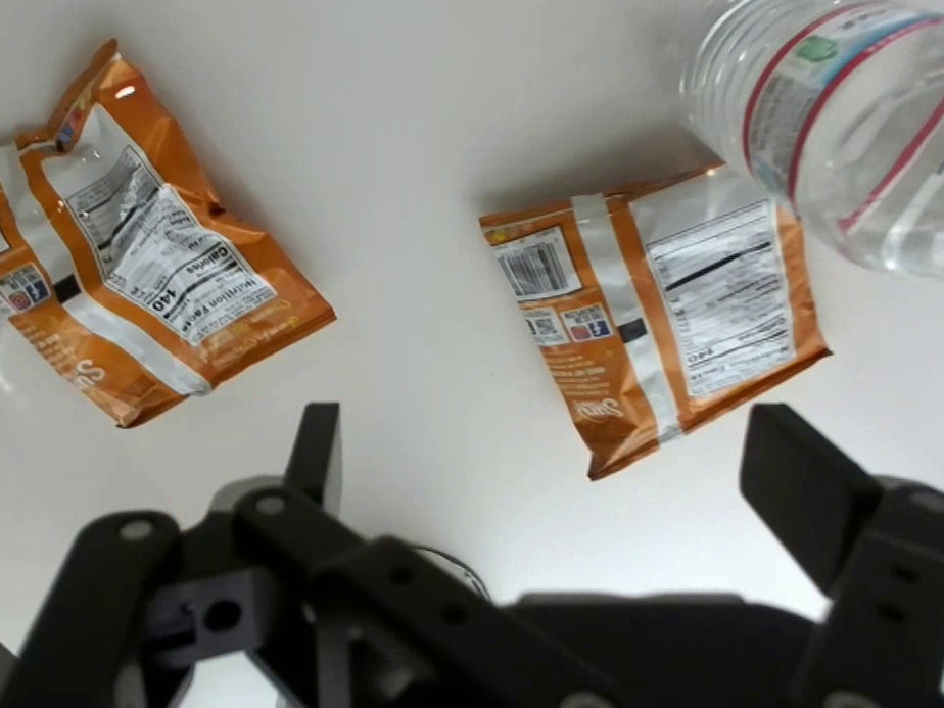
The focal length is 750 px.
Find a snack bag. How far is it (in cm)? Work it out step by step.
Location: (152, 292)
Opposite edges: (17, 137), (217, 384)
Apparent span = sqrt((217 - 17)**2 + (384 - 137)**2) = 318 px
Real span ~ 14.5 cm
Distance from the camera = focal length * real span / apparent span = 750 * 14.5 / 318 = 34.2 cm
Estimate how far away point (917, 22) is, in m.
0.191
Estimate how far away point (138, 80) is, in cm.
30.5
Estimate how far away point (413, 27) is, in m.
0.314
